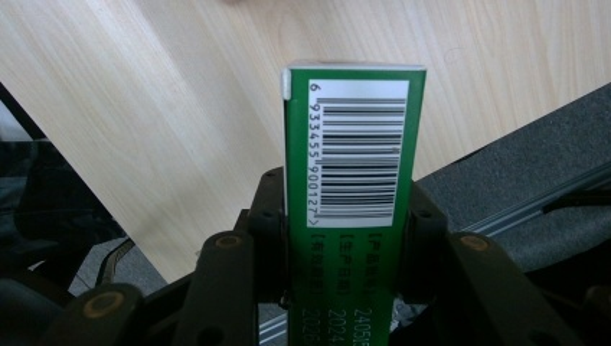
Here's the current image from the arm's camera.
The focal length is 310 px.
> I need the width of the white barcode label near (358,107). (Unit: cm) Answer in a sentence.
Edge to edge, the white barcode label near (358,107) spans 2.1 cm.
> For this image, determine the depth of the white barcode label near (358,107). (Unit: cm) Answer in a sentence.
In camera coordinates, the white barcode label near (358,107) has a depth of 6.8 cm.
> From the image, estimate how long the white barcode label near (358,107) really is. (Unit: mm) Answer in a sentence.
The estimate for the length of the white barcode label near (358,107) is 34 mm.
